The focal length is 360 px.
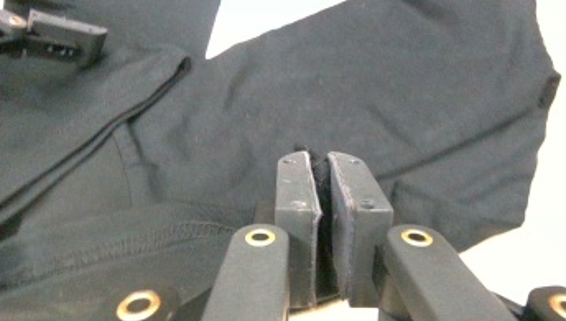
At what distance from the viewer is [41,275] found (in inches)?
5.37

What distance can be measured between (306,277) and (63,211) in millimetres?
126

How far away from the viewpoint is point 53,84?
208 millimetres

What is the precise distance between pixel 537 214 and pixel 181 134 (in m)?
0.176

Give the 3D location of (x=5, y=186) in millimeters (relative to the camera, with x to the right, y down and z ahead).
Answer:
(-127, 12, 165)

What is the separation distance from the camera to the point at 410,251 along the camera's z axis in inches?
2.57

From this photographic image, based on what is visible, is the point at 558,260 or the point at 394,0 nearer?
the point at 558,260

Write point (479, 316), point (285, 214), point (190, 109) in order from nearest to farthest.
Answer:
point (479, 316)
point (285, 214)
point (190, 109)

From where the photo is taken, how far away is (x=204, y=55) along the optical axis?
219 mm

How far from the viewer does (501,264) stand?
0.154 meters

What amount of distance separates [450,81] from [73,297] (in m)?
0.206

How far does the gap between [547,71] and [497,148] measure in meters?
0.058

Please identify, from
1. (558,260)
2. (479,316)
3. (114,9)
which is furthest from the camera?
(114,9)

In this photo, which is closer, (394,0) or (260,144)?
(260,144)

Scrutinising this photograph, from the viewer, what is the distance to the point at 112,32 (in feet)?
0.770

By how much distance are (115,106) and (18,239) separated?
0.081 m

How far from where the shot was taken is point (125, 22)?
0.240 meters

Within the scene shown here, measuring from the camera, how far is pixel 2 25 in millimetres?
167

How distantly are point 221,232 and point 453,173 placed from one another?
11.1 cm

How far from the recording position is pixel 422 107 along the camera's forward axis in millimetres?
189

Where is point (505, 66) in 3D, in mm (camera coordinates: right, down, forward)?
(125, -53, 197)

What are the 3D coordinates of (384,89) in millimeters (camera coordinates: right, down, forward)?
(56, -39, 197)

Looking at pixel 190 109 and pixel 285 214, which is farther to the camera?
pixel 190 109
